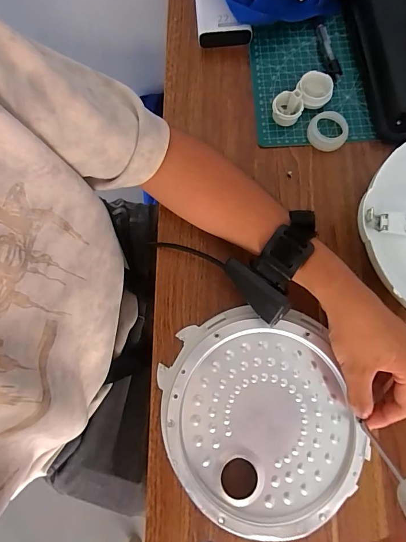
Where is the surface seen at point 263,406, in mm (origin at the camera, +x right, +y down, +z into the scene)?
(58, 127, 349)

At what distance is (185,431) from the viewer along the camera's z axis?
0.344 m

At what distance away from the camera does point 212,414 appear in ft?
1.136

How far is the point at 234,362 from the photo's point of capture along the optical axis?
1.161ft

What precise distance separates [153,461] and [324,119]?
1.350 ft

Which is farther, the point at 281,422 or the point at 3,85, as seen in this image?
the point at 281,422

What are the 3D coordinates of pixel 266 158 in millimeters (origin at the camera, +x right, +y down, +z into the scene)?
(75, -134, 398)

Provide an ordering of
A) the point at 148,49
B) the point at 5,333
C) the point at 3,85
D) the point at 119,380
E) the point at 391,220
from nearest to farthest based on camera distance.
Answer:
the point at 3,85
the point at 5,333
the point at 391,220
the point at 119,380
the point at 148,49

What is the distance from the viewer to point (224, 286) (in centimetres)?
37.7

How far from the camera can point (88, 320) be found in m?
0.377

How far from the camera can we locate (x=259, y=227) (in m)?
0.308

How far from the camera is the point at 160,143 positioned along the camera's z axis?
30.7 centimetres

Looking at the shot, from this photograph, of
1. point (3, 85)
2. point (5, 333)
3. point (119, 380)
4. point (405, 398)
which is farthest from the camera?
point (119, 380)

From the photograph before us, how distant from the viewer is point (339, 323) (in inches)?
11.80

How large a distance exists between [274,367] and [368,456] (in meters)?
0.120

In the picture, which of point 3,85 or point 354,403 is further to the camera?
point 354,403

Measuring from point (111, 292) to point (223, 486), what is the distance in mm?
214

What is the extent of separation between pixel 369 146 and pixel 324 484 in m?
0.354

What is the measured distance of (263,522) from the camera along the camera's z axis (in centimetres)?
33.3

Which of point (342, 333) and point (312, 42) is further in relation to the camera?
point (312, 42)

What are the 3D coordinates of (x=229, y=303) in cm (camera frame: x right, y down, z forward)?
(2.8, 3.3, 37.5)

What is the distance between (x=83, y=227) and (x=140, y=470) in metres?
0.339

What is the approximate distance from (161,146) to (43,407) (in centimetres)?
24.8
